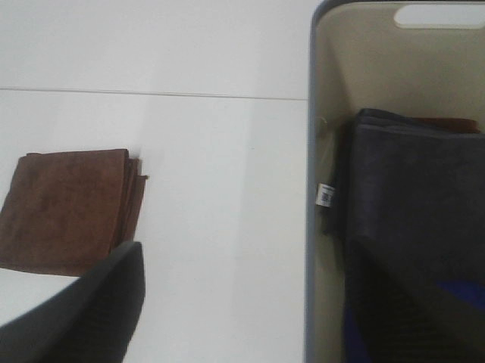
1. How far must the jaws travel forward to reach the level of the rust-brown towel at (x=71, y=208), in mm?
342 millimeters along the approach axis.
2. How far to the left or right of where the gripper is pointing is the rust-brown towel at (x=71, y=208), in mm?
About 212 millimeters to the left, I think.
